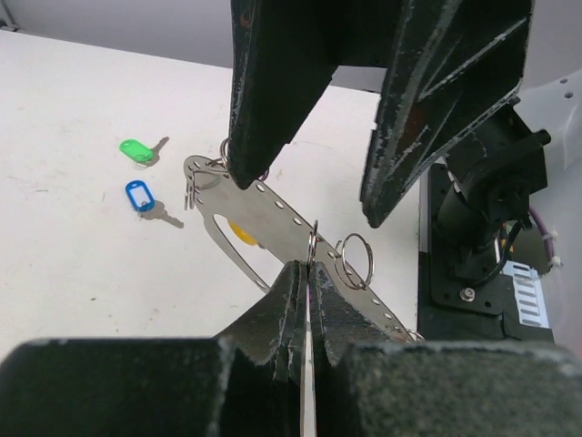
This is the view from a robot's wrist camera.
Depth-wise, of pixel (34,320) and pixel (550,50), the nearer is pixel (34,320).
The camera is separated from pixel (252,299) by 375 millimeters.
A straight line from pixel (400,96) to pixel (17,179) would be 488 millimeters long.
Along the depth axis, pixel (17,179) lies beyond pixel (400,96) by 350 millimeters.
